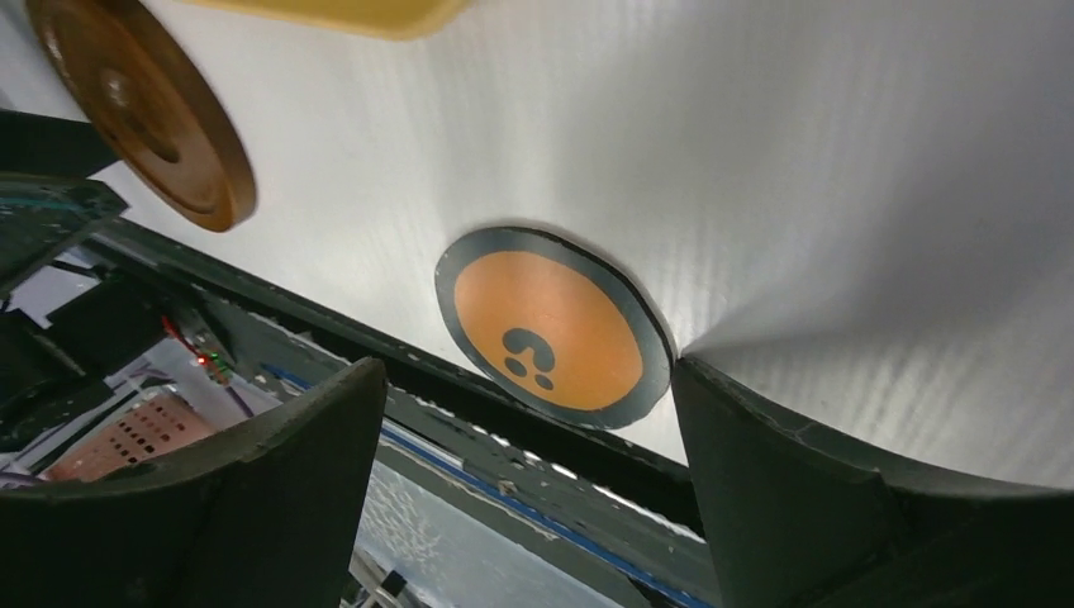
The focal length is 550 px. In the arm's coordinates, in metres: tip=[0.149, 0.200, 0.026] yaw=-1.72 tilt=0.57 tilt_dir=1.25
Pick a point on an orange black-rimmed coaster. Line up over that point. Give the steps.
Orange black-rimmed coaster: at (554, 326)
Spot straight below the gripper: (570, 315)
Offset right in the picture ≈ -0.006 m
Offset up in the picture ≈ -0.008 m
Picture right, in the arm's axes = (cos(yaw), sin(yaw)) = (cos(-1.72), sin(-1.72)) = (-0.149, -0.989)
Picture up, in the arm's axes = (-sin(yaw), cos(yaw)) = (0.989, -0.149)
Move = offset right × picture right + offset up × picture up = -0.006 × (-0.149, -0.989) + (-0.008) × (0.989, -0.149) = (-0.007, 0.007) m
Target = tip + move = (0.149, 0.200) + (-0.007, 0.007) = (0.142, 0.207) m
Length of the move = √((-0.007)² + 0.007²) = 0.010 m
Lined up before the move (within 0.02 m)? 0.010 < 0.02, so yes
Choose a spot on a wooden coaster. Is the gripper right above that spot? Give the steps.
Wooden coaster: at (139, 89)
Spot straight below the gripper: (570, 315)
Offset right in the picture ≈ -0.192 m
Offset up in the picture ≈ 0.027 m
Picture right, in the arm's axes = (cos(yaw), sin(yaw)) = (cos(-1.72), sin(-1.72)) = (-0.149, -0.989)
Picture up, in the arm's axes = (-sin(yaw), cos(yaw)) = (0.989, -0.149)
Move = offset right × picture right + offset up × picture up = -0.192 × (-0.149, -0.989) + 0.027 × (0.989, -0.149) = (0.055, 0.186) m
Target = tip + move = (0.149, 0.200) + (0.055, 0.186) = (0.204, 0.386) m
Length of the move = √(0.055² + 0.186²) = 0.194 m
Lined up (within 0.02 m)? 0.194 ≥ 0.02, so no
